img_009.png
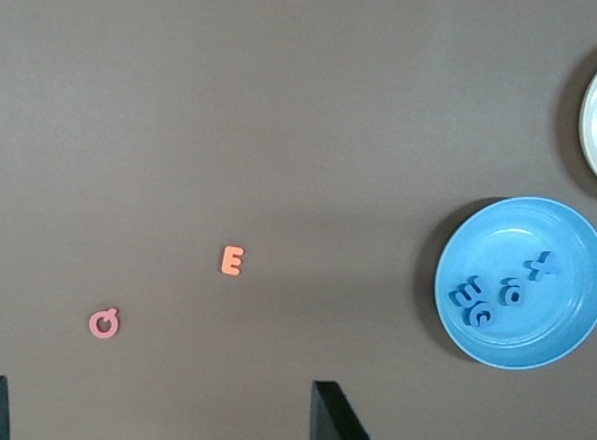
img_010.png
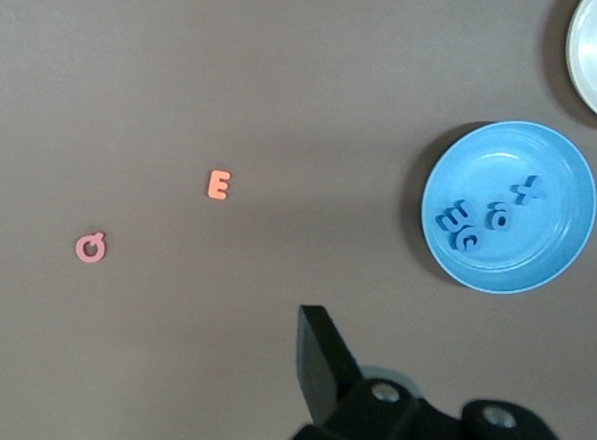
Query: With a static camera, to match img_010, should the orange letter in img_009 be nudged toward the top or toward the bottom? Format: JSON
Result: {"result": "toward the top"}
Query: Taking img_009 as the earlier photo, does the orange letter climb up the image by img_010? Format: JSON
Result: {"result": "yes"}
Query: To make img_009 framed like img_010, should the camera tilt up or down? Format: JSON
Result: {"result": "down"}
